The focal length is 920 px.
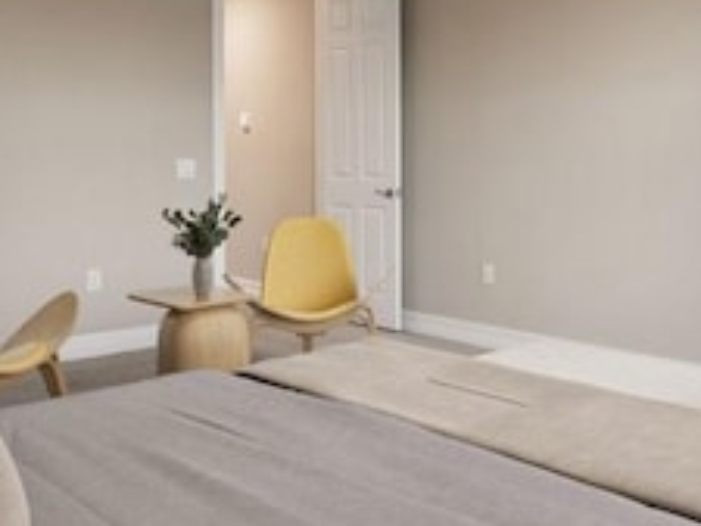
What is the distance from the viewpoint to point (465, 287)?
5721 mm

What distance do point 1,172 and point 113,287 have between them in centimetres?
89

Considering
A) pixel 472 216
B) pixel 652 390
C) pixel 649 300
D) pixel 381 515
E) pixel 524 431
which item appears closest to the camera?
pixel 381 515

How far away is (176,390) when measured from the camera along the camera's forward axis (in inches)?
84.6

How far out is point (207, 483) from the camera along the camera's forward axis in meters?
1.52

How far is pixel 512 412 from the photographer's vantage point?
6.07ft

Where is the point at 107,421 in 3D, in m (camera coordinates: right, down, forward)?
(-0.47, 0.32, 1.92)

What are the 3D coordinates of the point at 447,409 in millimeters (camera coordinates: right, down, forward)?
(209, 308, 1914)

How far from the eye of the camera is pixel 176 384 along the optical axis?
2207 millimetres

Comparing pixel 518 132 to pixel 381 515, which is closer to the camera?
pixel 381 515

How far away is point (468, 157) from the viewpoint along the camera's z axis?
5.65m

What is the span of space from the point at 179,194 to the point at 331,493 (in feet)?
15.0

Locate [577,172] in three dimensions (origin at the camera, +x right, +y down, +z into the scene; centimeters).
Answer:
(128, -50, 500)

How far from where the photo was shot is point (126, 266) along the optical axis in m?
5.66

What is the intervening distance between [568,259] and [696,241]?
0.83 meters

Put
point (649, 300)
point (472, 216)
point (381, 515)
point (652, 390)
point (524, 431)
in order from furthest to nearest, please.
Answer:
1. point (472, 216)
2. point (649, 300)
3. point (652, 390)
4. point (524, 431)
5. point (381, 515)

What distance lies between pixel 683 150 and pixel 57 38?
11.3 feet

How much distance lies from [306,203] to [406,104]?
64.0 inches

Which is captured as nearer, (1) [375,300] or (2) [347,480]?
(2) [347,480]

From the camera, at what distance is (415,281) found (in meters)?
6.06

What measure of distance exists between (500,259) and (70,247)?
8.08ft

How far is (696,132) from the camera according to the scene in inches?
172
